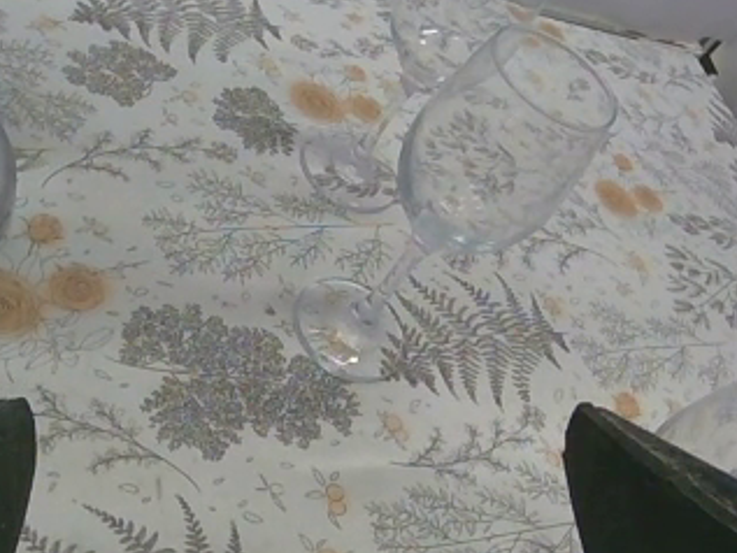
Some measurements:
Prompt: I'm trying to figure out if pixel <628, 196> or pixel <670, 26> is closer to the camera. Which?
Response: pixel <628, 196>

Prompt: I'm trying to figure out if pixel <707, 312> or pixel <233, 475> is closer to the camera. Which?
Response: pixel <233, 475>

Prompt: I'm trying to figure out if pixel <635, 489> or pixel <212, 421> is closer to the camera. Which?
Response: pixel <635, 489>

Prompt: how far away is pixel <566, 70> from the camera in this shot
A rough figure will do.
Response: about 41 cm

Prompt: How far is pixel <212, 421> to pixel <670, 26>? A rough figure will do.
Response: about 76 cm

